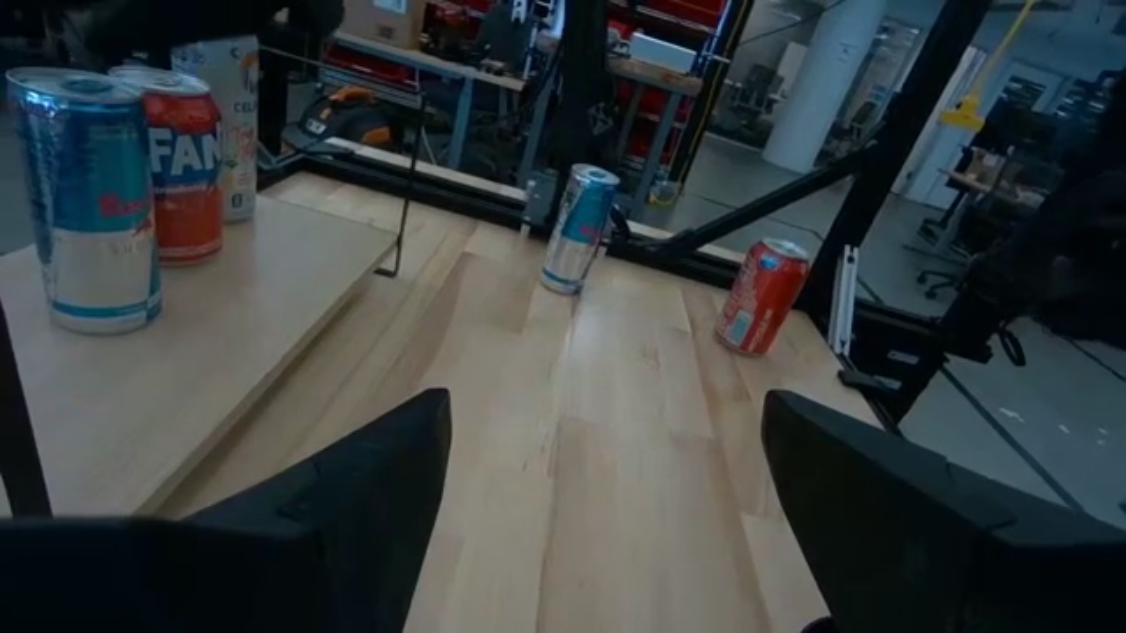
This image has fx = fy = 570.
Query: What would a ruler say the red can seen at (776, 264) is, lengthwise (cm)? Digits only.
Result: 12.8
Query: Can you estimate how wide the red can seen at (776, 264) actually is (cm)? Digits only.
Result: 6.2
Query: Judging from the image, how far is the white can seen at (220, 60) from the red can seen at (776, 264) (cm)? Digits only.
Result: 51.5
Query: Can you tell me whether the white can seen at (220, 60) or the red can seen at (776, 264) is closer to the camera?
Result: white can
